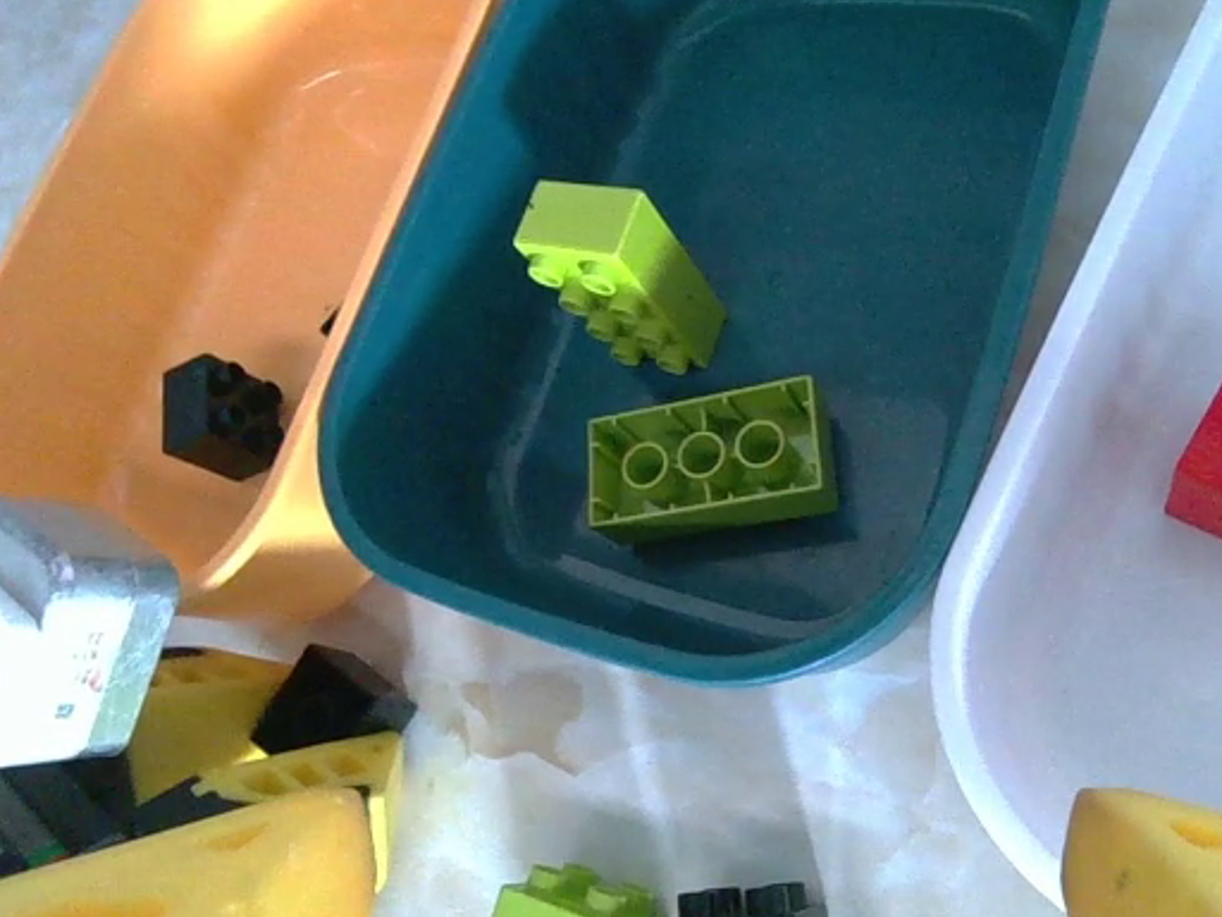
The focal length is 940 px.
Carrying the dark teal container at (838, 84) to the lime green lego at (600, 244) means a horizontal move to the left in the frame.
In image terms, the vertical direction the larger lime lego at (731, 459) must move to reach the dark teal container at (838, 84) is up.
The larger lime lego at (731, 459) is the target; the vertical direction the lime green lego at (600, 244) needs to travel in the image is down.
